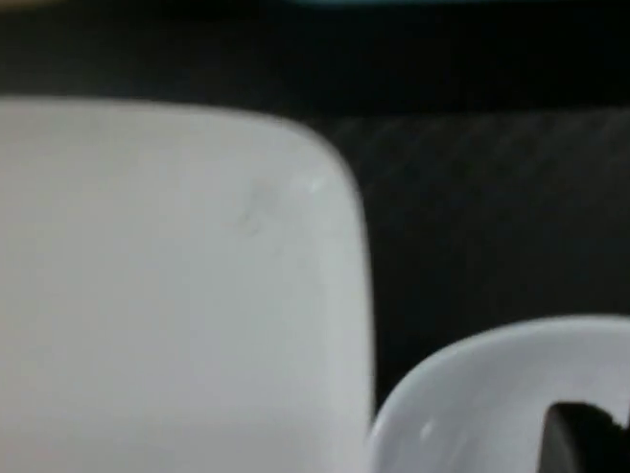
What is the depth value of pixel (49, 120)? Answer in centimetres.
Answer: Approx. 27.5 cm
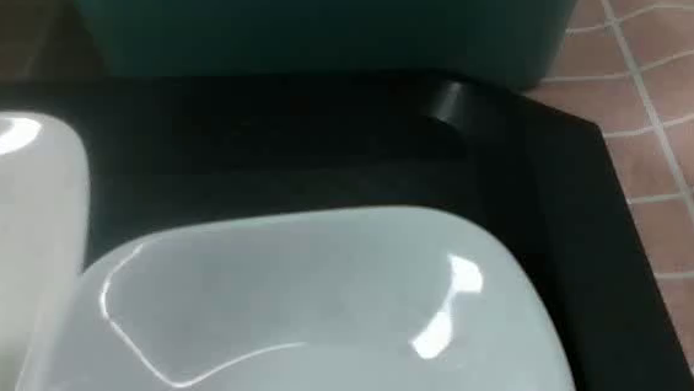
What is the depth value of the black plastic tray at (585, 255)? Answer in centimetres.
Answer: Approx. 31.5 cm
